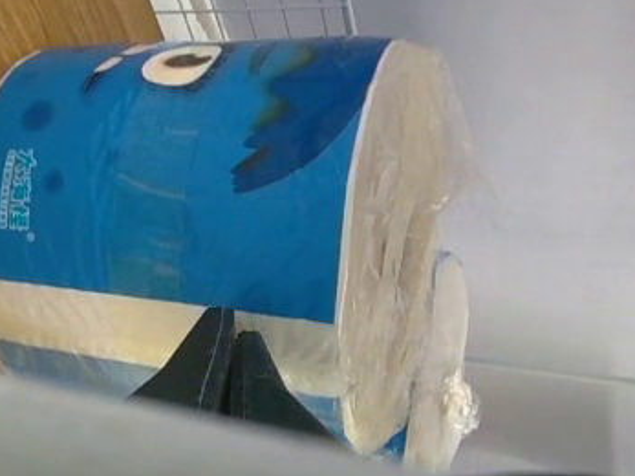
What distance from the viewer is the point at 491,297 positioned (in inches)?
18.64

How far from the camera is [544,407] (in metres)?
0.625

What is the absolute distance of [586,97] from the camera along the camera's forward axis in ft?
1.065

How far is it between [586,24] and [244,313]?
218 mm

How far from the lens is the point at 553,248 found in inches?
16.16

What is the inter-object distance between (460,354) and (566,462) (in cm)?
52.5

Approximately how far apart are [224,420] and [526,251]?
0.350 meters

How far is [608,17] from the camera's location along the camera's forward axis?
294mm

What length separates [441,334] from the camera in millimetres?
255

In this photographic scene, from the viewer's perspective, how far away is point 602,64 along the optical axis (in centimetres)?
31.0

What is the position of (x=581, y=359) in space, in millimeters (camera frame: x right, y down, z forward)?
(186, 86, 520)

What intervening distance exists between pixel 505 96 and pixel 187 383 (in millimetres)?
266

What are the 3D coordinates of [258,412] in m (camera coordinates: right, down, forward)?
(-0.008, 0.023, 0.094)

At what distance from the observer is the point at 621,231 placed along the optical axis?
1.260 ft

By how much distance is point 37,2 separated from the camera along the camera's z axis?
19.4 centimetres

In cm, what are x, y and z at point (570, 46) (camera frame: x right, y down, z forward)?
(10.5, -8.0, 30.8)
